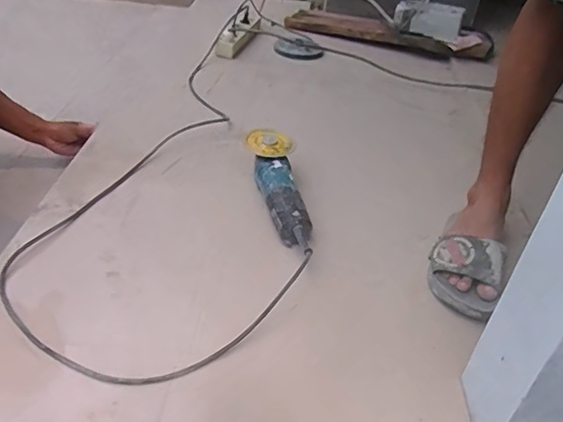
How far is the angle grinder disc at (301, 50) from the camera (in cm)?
160.4
